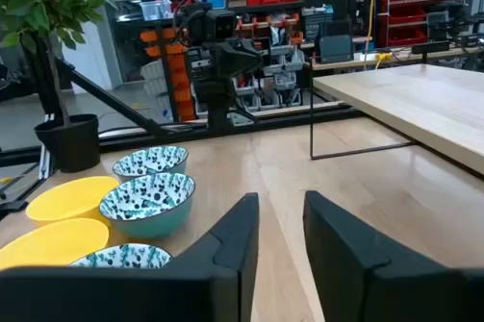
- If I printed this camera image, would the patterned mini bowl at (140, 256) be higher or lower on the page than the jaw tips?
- Lower.
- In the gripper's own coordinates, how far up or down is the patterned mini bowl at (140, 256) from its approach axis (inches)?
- 6.2in down.
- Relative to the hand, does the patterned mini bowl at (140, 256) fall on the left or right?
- Left.
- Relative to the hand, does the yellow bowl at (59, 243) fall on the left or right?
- Left.
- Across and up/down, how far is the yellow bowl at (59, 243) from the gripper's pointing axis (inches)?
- 9.1in left, 6.7in down.
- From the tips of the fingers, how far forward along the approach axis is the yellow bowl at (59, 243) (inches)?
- 7.7in.
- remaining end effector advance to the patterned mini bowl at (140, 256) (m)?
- 0.160m.
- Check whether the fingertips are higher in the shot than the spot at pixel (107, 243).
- Yes.
